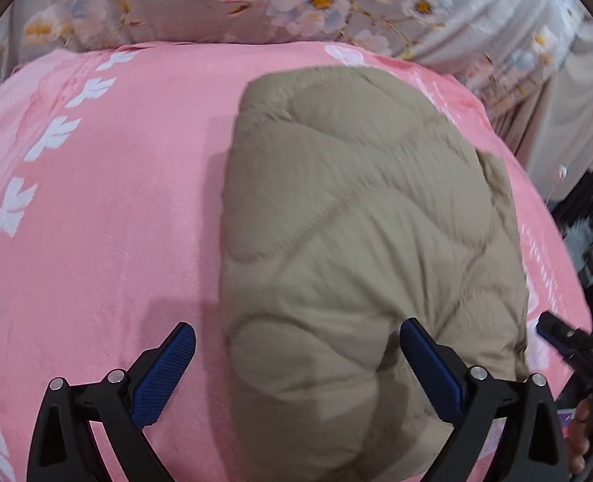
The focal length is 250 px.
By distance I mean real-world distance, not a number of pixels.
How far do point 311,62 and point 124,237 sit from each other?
49.9 centimetres

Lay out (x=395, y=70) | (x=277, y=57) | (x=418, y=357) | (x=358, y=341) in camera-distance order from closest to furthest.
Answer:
(x=418, y=357)
(x=358, y=341)
(x=277, y=57)
(x=395, y=70)

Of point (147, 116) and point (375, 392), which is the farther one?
point (147, 116)

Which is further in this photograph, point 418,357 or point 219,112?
point 219,112

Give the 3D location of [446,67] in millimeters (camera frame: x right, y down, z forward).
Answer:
(488, -570, 562)

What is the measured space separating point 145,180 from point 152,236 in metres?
0.076

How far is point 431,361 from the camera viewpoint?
7.6 centimetres

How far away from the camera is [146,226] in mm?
188

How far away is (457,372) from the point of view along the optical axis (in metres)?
0.066

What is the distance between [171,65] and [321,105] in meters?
0.419

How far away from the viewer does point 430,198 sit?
0.431ft

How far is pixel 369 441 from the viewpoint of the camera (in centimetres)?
9.1

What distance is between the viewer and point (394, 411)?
9.7 cm

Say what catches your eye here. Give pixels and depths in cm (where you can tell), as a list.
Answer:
- puffy folded jacket [369,244]
- pink blanket [92,207]: 18.8 cm

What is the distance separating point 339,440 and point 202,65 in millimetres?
558

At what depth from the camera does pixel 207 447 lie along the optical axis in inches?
4.31

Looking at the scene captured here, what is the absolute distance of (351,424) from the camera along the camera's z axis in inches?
3.72

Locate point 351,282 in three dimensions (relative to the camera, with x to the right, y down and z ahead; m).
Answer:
(0.023, 0.018, 0.104)
